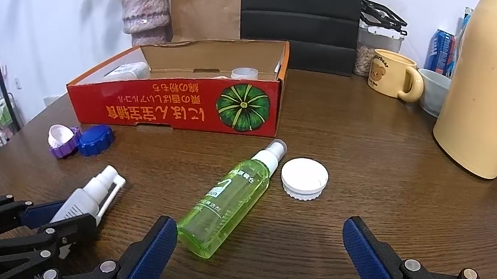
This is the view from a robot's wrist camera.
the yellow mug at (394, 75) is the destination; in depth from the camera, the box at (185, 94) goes farther
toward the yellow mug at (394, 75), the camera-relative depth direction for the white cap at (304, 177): farther
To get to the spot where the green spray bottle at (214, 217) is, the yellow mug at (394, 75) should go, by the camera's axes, 28.1 centimeters to the left, 18.7 centimeters down and 21.9 centimeters back.
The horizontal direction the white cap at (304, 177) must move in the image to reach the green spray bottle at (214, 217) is left.
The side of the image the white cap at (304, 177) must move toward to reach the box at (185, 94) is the left.
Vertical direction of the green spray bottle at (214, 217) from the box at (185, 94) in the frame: down
